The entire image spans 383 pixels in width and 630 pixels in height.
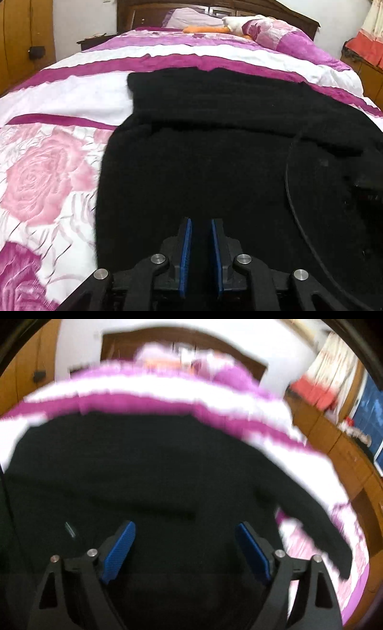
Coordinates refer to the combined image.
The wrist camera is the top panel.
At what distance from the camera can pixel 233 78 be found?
1.020ft

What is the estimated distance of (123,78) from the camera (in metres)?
0.299

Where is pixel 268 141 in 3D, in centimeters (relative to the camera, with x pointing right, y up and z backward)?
(8.0, 1.6, -18.3)

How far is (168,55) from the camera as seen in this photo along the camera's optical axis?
461mm

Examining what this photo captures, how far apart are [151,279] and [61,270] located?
68 millimetres

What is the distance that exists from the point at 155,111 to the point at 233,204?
0.442ft

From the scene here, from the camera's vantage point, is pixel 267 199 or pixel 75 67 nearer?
pixel 267 199

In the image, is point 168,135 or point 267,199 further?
point 168,135

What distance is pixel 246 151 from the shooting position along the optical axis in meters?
0.166

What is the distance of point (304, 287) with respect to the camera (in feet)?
0.153

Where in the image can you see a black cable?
[294, 214]

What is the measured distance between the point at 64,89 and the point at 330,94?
60.5cm

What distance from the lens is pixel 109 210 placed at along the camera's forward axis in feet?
0.366

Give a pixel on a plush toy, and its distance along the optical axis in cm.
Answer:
[234, 24], 109.3 cm

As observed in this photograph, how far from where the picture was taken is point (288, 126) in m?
0.211

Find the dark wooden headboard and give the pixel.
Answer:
(216,0)

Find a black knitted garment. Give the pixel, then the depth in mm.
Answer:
(216, 142), 173 mm

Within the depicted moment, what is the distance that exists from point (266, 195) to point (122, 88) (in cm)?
24.7

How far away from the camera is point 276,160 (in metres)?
0.161

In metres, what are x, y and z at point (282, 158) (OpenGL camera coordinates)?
(0.088, -0.001, -0.165)
